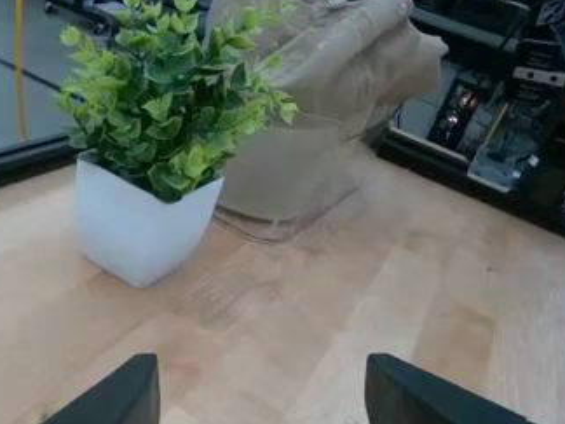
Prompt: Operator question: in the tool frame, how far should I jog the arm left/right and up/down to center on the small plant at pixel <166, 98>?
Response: To center the small plant at pixel <166, 98> on the tool axis, the gripper moves 3 cm to the left and 4 cm up.

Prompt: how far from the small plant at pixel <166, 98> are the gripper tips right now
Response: The small plant at pixel <166, 98> is 20 cm away.

